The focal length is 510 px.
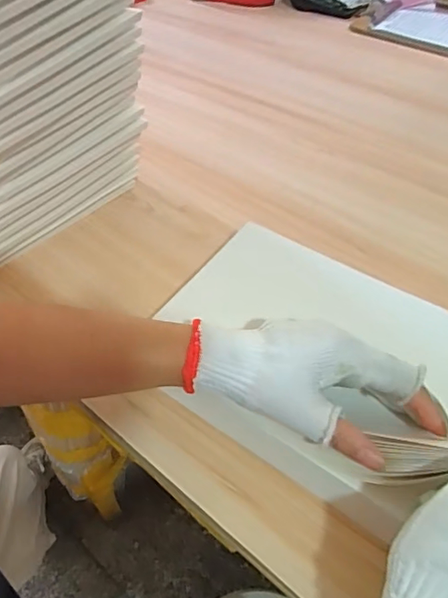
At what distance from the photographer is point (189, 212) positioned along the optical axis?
600 mm

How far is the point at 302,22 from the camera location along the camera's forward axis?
96.6cm

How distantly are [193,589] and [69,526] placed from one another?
11.63 inches

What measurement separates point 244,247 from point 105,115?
0.661 ft

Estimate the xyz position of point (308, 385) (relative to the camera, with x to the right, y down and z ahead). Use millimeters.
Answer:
(48, 57, 352)

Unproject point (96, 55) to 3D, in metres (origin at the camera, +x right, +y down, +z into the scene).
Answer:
(-0.124, -0.228, 0.464)

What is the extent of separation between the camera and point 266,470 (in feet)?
1.34

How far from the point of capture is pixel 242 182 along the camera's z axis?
25.48 inches

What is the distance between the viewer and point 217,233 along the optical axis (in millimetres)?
576

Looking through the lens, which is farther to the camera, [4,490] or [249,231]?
[4,490]

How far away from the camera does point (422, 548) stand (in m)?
0.30

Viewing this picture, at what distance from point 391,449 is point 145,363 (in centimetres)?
16.2

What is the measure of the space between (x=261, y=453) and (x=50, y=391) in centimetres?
17.0

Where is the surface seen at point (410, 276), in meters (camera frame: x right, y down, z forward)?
(0.175, -0.021, 0.580)

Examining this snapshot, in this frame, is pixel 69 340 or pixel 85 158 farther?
pixel 85 158

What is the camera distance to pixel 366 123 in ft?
2.52

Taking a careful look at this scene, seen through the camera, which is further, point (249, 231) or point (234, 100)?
point (234, 100)

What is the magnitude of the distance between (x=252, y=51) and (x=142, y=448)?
0.72 meters

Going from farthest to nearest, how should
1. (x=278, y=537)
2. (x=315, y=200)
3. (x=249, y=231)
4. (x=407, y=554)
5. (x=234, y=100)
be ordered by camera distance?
(x=234, y=100), (x=315, y=200), (x=249, y=231), (x=278, y=537), (x=407, y=554)

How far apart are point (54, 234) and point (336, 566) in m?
0.40

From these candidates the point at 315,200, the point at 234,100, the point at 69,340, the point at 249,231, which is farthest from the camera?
the point at 234,100

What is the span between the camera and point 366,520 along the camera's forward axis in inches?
15.40

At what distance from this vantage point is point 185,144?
0.70 meters
